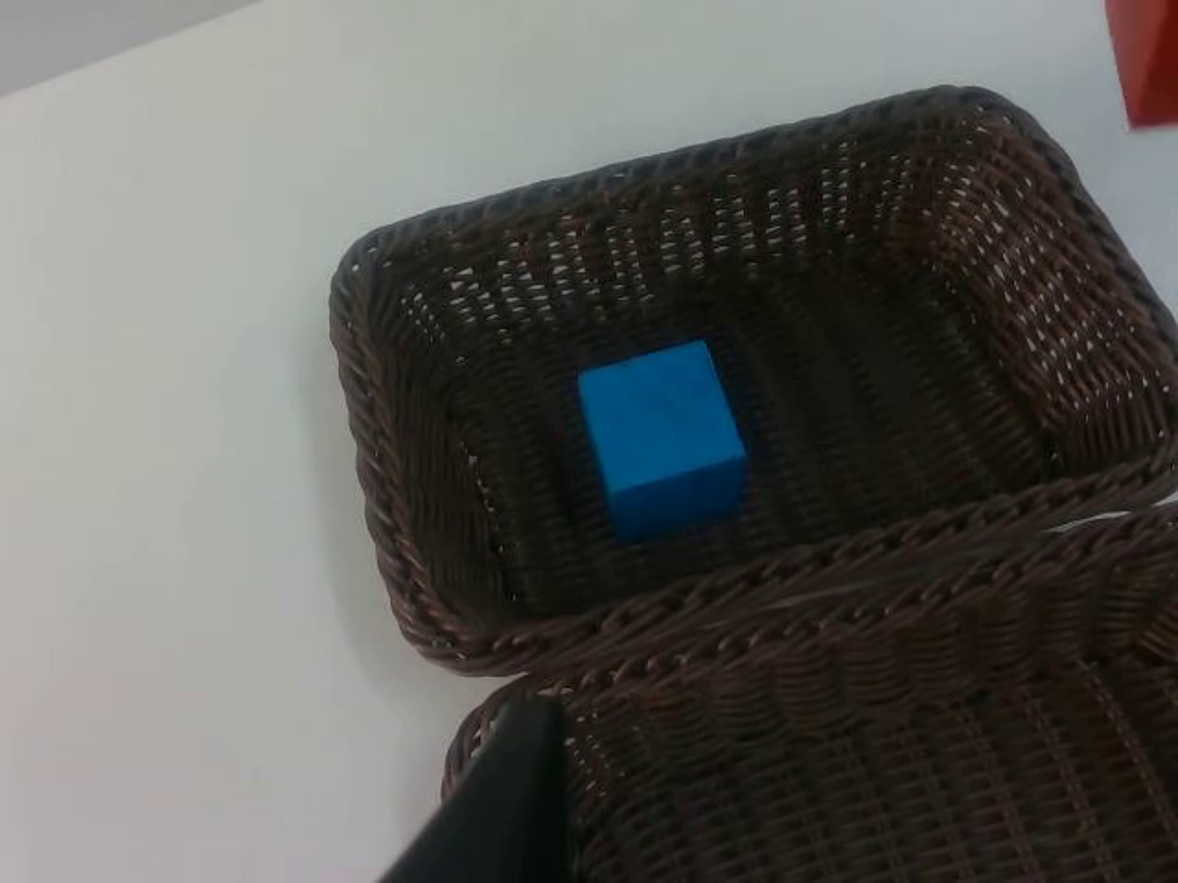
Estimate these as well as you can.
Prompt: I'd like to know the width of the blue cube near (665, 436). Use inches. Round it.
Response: Maybe 2 in.

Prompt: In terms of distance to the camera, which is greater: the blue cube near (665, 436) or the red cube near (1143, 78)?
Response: The more distant is the blue cube.

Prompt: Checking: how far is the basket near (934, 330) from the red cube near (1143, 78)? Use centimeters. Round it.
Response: 21 cm

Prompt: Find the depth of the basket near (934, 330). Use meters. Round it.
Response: 0.48 m.

